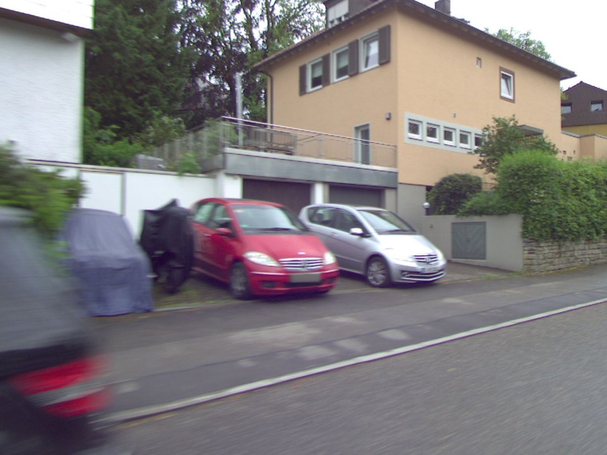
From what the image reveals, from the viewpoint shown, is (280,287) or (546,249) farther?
(546,249)

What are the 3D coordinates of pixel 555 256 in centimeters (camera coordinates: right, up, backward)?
(709, -80, -1333)

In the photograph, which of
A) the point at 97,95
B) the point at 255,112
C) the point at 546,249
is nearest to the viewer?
the point at 546,249

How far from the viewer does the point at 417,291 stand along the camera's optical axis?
897 centimetres

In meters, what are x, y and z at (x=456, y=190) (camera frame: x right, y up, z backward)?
(4.74, 1.09, -14.87)

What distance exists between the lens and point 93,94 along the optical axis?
928 inches

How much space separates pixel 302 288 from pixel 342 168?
8.01m

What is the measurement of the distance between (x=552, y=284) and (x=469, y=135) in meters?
10.4

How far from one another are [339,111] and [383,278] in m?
11.2

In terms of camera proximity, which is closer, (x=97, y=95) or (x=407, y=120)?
(x=407, y=120)

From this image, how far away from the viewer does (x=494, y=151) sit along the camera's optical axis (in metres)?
16.5

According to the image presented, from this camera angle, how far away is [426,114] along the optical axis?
57.9ft

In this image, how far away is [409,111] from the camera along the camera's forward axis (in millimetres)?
17102

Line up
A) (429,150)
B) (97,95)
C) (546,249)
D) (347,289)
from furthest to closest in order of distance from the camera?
1. (97,95)
2. (429,150)
3. (546,249)
4. (347,289)

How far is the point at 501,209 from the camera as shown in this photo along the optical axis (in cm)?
1354

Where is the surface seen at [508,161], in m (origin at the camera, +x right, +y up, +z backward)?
(5.77, 1.80, -13.41)

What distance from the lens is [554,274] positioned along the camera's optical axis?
1201 centimetres

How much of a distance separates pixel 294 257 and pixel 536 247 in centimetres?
809

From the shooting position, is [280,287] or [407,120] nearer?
[280,287]

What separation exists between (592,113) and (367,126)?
31.2 meters

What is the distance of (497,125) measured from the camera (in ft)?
55.9

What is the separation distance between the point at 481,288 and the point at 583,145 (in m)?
20.3

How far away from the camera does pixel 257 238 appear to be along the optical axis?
804 cm
